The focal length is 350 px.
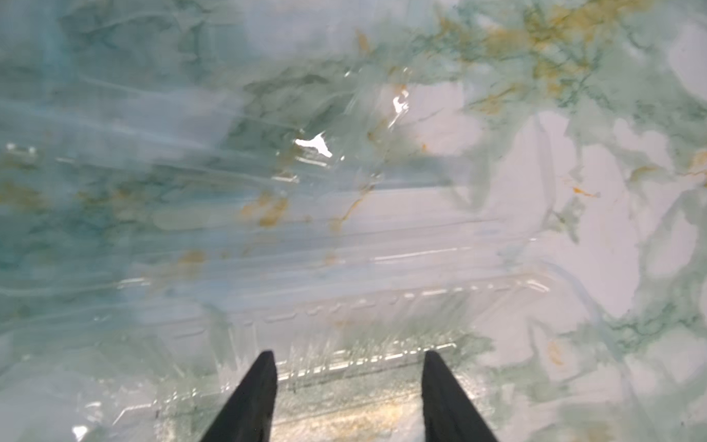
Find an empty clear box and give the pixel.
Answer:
(365, 313)

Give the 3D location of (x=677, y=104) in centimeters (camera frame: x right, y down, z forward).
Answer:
(16.8, -5.8, 17.9)

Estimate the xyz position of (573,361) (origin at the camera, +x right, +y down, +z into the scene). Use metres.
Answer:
(0.104, 0.061, 0.177)

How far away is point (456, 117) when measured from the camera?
0.472 ft

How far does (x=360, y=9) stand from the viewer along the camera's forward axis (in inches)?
4.98

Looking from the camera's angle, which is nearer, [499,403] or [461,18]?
[461,18]

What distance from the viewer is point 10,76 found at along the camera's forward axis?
0.099m

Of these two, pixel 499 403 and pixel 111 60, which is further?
pixel 499 403

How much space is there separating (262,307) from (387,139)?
76 millimetres

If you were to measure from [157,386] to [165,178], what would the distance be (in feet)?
0.220

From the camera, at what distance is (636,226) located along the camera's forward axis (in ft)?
0.588

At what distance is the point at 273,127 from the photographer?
12.3cm

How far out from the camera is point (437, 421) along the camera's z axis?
8.6 cm

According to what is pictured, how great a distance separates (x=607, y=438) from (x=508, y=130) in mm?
151

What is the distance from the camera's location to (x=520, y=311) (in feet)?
0.540

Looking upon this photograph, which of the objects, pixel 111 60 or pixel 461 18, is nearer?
pixel 111 60

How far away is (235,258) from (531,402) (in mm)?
146

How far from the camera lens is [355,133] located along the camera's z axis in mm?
132
